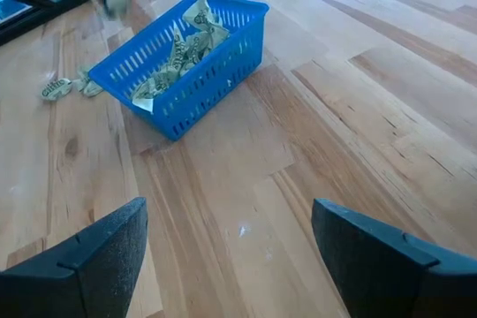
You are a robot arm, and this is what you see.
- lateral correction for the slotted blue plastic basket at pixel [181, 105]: left 35 millimeters
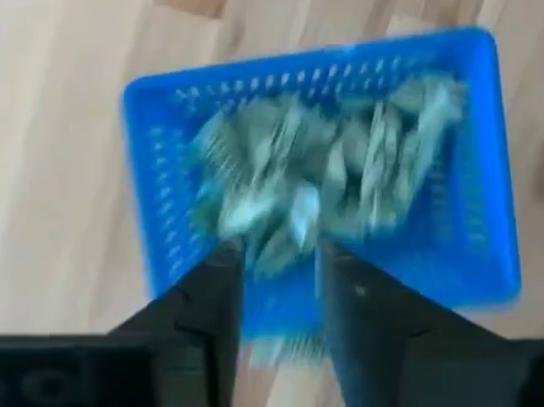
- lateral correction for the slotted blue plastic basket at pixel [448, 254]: right 86 millimeters
